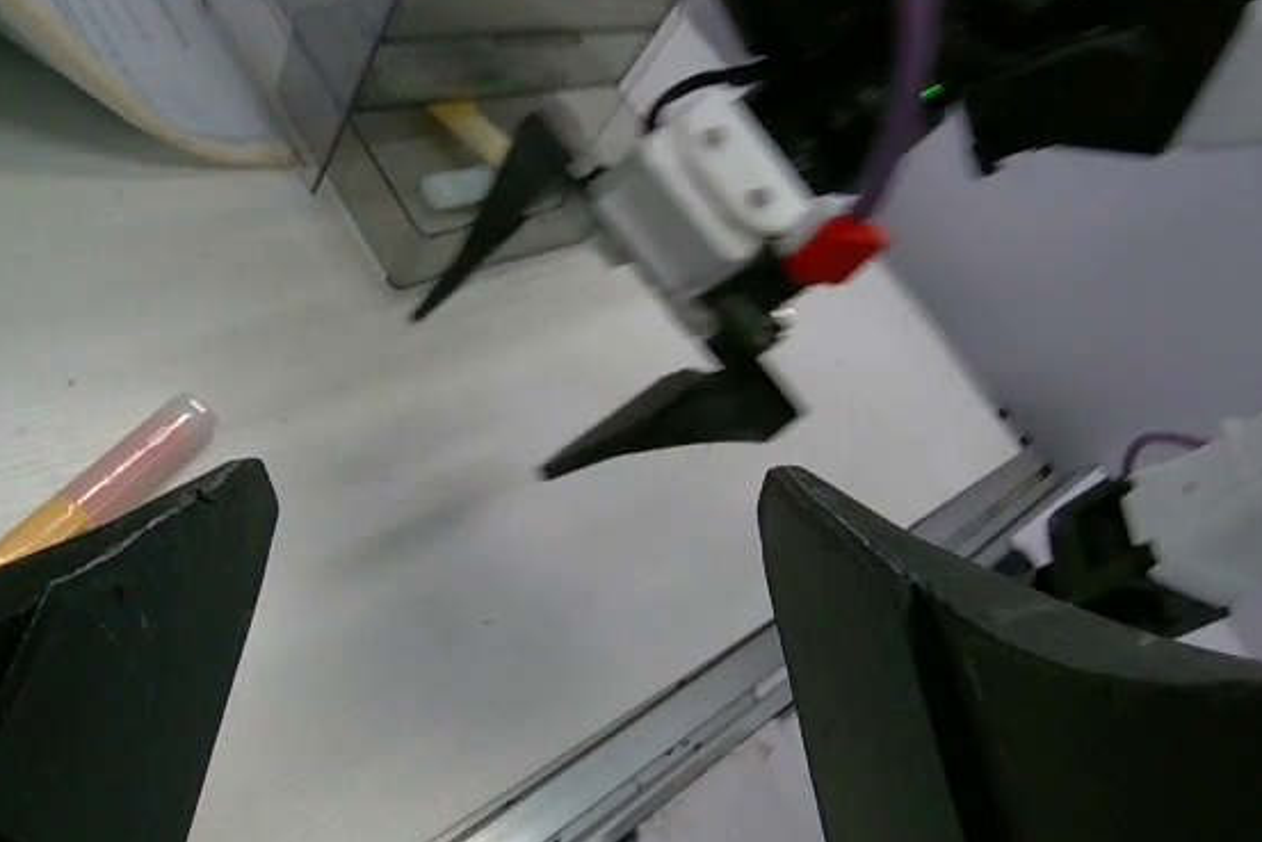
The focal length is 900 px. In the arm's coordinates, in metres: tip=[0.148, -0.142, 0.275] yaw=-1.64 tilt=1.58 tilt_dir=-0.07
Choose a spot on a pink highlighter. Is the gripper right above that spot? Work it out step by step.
Pink highlighter: pixel (174, 434)
Where the gripper would land: (189, 824)
Error right in the picture ~ -0.048 m
Error up in the picture ~ 0.151 m
Picture right, in the arm's axes = (cos(yaw), sin(yaw)) = (cos(-1.64), sin(-1.64)) = (-0.069, -0.998)
Picture up, in the arm's axes = (-sin(yaw), cos(yaw)) = (0.998, -0.069)
Move = error right * picture right + error up * picture up = -0.048 * (-0.069, -0.998) + 0.151 * (0.998, -0.069) = (0.154, 0.037) m
New position = tip + move = (0.148, -0.142) + (0.154, 0.037) = (0.302, -0.105) m
Distance to move = sqrt(0.154**2 + 0.037**2) = 0.158 m
Lined up (within 0.02 m)? 0.158 >= 0.02, so no
